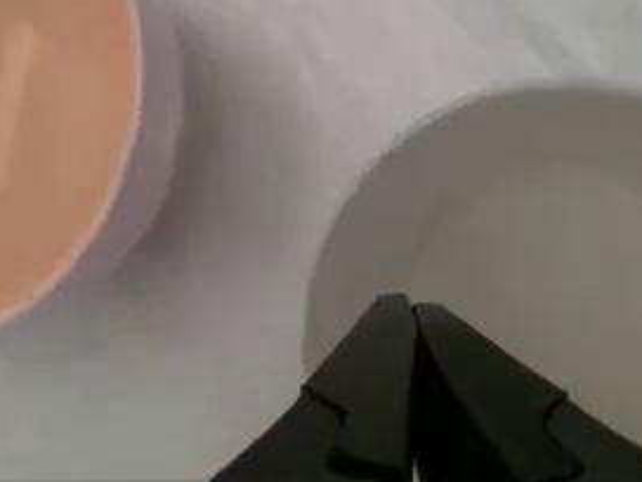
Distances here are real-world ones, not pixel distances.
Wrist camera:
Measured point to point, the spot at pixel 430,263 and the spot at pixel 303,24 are 12 cm apart.
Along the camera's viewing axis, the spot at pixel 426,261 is 32 cm out.
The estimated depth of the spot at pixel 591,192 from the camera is 30 cm.
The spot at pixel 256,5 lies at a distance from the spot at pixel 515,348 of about 19 cm.
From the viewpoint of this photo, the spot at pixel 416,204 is 32 cm away.
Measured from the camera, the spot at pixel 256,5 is 35 cm away.
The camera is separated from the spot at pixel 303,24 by 34 cm.
